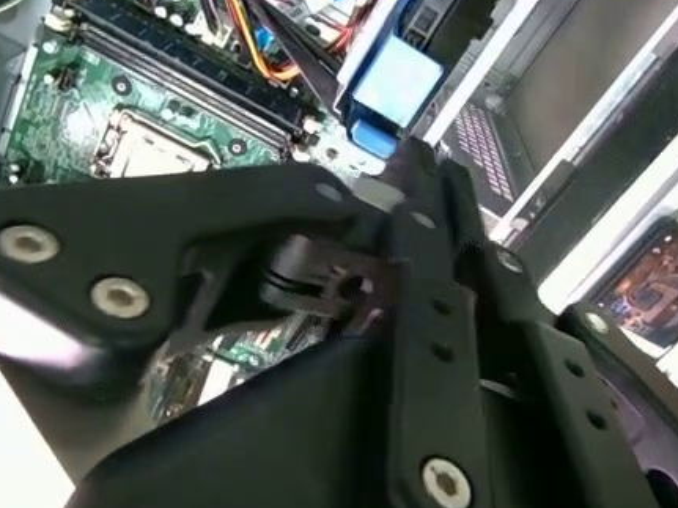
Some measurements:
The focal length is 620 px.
**Looking at this photo, what's the depth of the surface at (537,192)?
A) 9.4 cm B) 21.9 cm C) 14.4 cm D) 6.2 cm**
B) 21.9 cm

**how far apart the surface at (625,112) and the surface at (537,192)
A) 4.0 cm B) 1.4 cm C) 2.4 cm D) 6.7 cm**
A) 4.0 cm

**what depth is the surface at (95,450) at
A) 3.4 cm B) 7.0 cm**
B) 7.0 cm

**Between the surface at (447,269) and the surface at (14,354), which is further from where the shot was taken?
A) the surface at (447,269) B) the surface at (14,354)**
A) the surface at (447,269)

**Depth reading at the surface at (499,27)?
A) 31.7 cm B) 20.4 cm**
B) 20.4 cm

